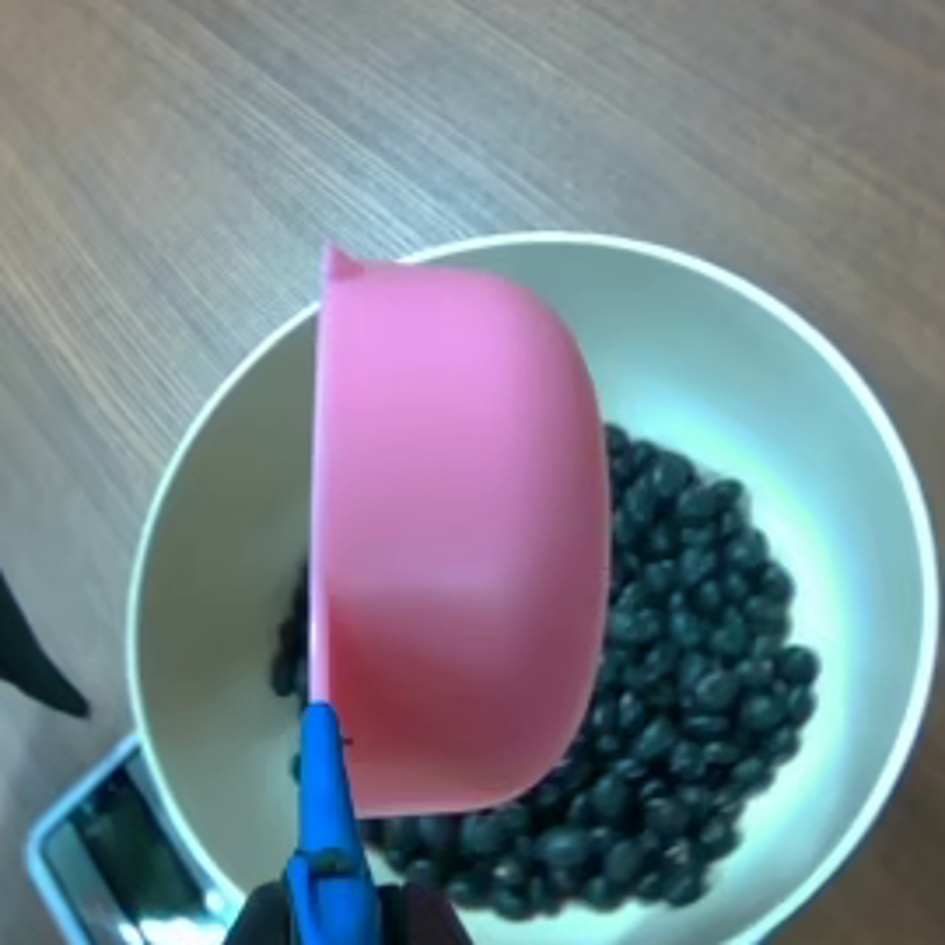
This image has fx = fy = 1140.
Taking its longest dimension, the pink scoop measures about 66 mm.
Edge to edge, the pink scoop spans 35 mm.
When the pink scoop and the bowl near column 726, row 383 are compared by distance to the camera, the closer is the pink scoop.
